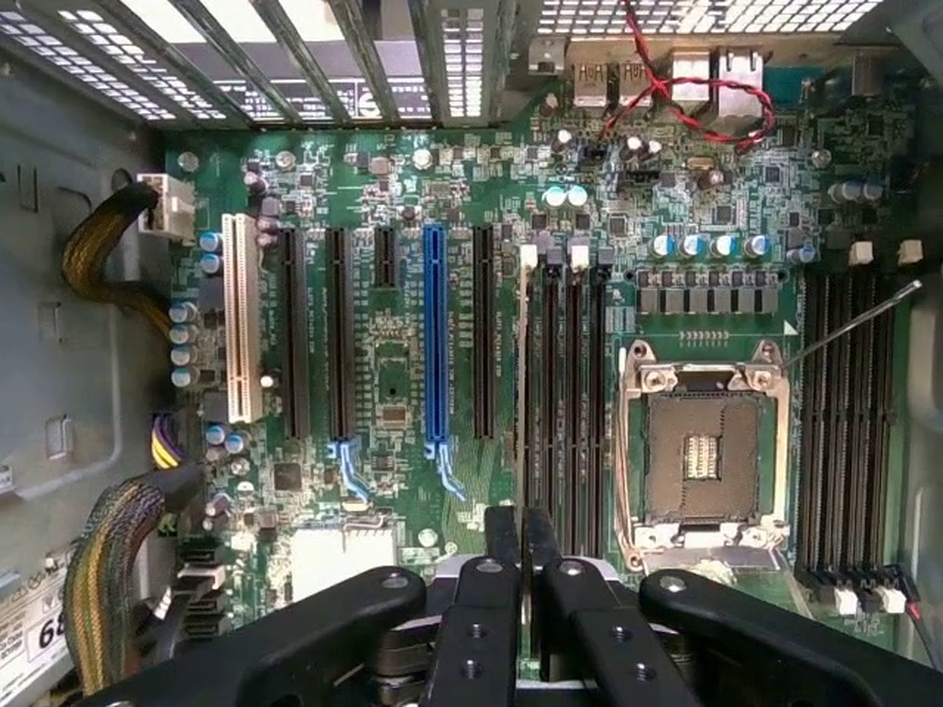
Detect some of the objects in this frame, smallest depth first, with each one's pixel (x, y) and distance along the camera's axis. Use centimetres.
- multicolored cable bundle: [97, 603], 17.2 cm
- multicolored cable bundle: [89, 246], 17.9 cm
- multicolored cable bundle: [167, 454], 21.4 cm
- white expansion slot: [240, 254], 23.2 cm
- black RAM slot: [386, 258], 23.8 cm
- black RAM slot: [484, 274], 23.9 cm
- black RAM slot: [551, 274], 24.0 cm
- blue expansion slot: [436, 335], 24.0 cm
- black RAM slot: [341, 352], 24.0 cm
- black RAM slot: [295, 373], 24.1 cm
- black RAM slot: [597, 368], 24.8 cm
- green motherboard: [450, 320], 24.9 cm
- black RAM slot: [534, 491], 25.2 cm
- black RAM slot: [573, 517], 25.3 cm

